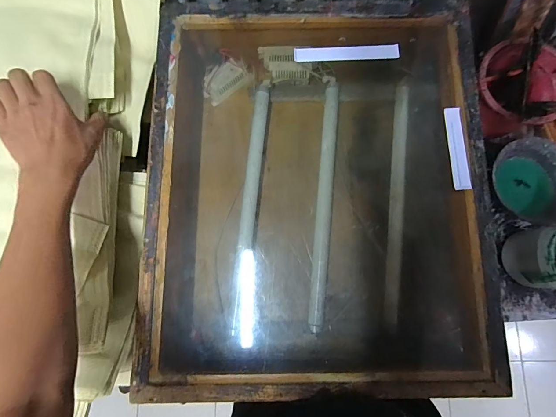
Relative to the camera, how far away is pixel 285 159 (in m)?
0.62

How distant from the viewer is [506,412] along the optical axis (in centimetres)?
120.5

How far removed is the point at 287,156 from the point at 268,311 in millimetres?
282

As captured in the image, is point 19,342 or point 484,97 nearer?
point 19,342

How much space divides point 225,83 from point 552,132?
2.115 ft

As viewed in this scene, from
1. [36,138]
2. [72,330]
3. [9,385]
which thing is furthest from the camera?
[36,138]

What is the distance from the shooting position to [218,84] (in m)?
0.62

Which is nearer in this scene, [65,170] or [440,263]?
[65,170]

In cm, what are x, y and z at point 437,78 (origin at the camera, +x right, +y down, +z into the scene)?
(29.6, -24.0, 58.6)

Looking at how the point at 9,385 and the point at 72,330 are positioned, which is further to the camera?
the point at 72,330

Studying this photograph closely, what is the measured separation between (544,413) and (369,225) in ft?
4.78

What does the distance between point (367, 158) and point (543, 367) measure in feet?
4.71

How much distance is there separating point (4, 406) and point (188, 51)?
22.03 inches

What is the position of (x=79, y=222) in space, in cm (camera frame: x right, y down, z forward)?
(-26.6, 1.8, 45.1)

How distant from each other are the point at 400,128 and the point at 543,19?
0.33 metres

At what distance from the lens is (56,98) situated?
0.39m

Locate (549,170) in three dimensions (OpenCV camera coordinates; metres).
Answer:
(0.503, -0.071, 0.581)

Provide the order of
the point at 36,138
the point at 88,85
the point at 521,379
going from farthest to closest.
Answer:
1. the point at 521,379
2. the point at 88,85
3. the point at 36,138

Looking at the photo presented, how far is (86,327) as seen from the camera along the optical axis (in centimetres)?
41.9

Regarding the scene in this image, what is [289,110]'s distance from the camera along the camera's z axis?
0.63m

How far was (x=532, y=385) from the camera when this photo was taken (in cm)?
136.2

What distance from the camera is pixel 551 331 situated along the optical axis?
51.82 inches

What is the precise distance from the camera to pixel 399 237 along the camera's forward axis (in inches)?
20.90
